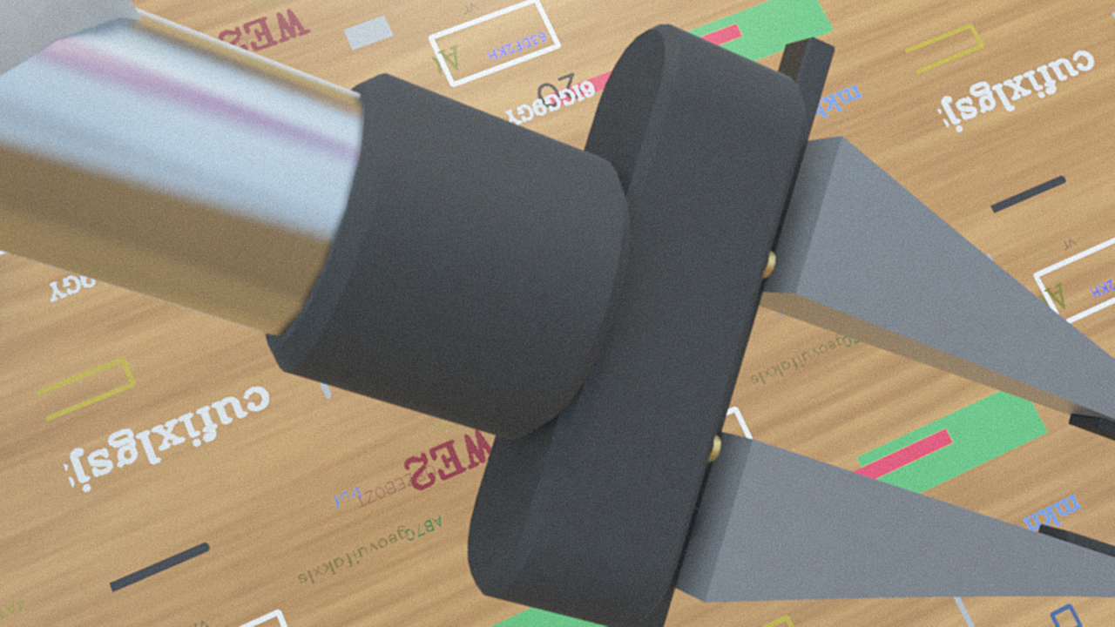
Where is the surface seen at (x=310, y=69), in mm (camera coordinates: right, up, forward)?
(-104, 103, 590)

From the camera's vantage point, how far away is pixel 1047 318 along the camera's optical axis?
0.274 metres

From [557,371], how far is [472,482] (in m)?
0.336

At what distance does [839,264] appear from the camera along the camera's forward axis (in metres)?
0.251

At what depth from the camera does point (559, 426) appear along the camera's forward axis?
233mm

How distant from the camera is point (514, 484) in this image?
0.242 m

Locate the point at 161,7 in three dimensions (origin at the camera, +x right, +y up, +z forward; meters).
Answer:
(-0.166, 0.128, 0.590)

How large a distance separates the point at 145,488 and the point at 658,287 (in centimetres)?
35.4

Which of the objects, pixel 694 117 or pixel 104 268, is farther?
pixel 694 117

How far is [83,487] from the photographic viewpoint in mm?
534

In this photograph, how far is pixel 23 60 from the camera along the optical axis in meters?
0.194

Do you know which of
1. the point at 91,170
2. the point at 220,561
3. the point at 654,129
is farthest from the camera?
the point at 220,561

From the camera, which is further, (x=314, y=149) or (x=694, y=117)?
(x=694, y=117)

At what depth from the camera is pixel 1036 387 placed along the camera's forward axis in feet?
0.898

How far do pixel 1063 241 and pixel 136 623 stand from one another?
1.355 feet

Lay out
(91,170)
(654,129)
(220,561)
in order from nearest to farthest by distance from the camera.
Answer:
1. (91,170)
2. (654,129)
3. (220,561)

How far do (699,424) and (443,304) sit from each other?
2.14 inches

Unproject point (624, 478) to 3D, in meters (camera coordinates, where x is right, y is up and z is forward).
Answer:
(0.011, -0.028, 0.237)

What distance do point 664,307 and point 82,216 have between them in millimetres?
95

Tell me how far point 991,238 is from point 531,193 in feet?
1.417

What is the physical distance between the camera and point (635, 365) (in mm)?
237

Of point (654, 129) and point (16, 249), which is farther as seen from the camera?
point (654, 129)

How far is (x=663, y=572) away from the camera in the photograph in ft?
0.788
